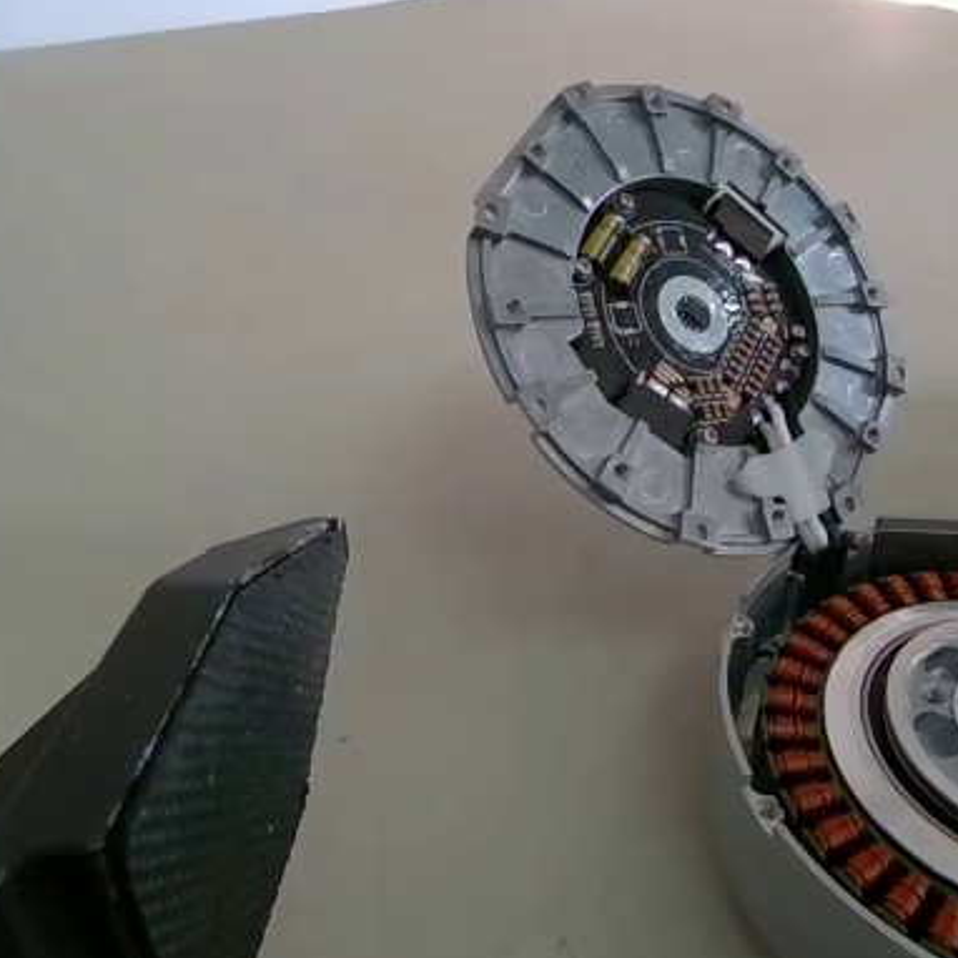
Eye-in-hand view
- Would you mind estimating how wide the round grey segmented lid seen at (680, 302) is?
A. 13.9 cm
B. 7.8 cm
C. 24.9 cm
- B
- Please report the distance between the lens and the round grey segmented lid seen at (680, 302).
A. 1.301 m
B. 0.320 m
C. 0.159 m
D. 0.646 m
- C
